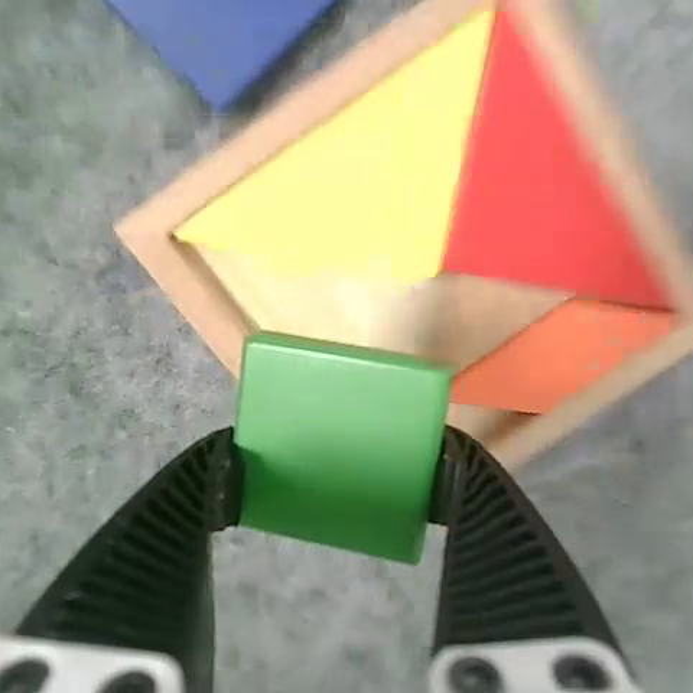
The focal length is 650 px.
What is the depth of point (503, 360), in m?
0.19
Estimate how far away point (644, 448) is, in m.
0.21
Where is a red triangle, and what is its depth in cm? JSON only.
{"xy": [539, 223], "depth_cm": 18.2}
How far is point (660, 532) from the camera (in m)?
0.21
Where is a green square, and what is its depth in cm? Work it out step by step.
Location: (340, 422)
Edges: (235, 427), (435, 464)
Size in the image = √((435 - 235)² + (464 - 427)²) = 203 px
Physical size ≈ 3.7 cm
Depth = focal length × physical size / size in the image = 650 × 3.7 / 203 = 11.8 cm
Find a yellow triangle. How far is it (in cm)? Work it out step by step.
Location: (352, 201)
Edges: (330, 118), (438, 270)
Size in the image = √((438 - 330)² + (270 - 118)²) = 186 px
Physical size ≈ 5.0 cm
Depth = focal length × physical size / size in the image = 650 × 5.0 / 186 = 17.5 cm
